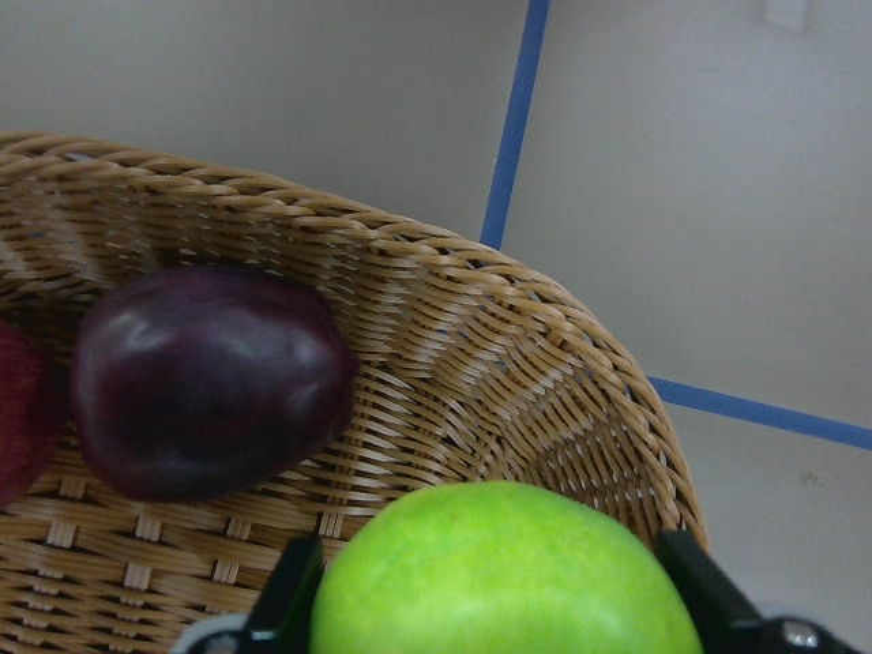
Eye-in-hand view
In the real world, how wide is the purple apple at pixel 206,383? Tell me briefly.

0.092 meters, roughly.

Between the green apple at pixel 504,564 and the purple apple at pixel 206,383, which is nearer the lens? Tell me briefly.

The closer one is the green apple.

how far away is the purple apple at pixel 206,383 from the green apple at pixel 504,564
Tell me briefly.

Best guess: 0.109 meters.

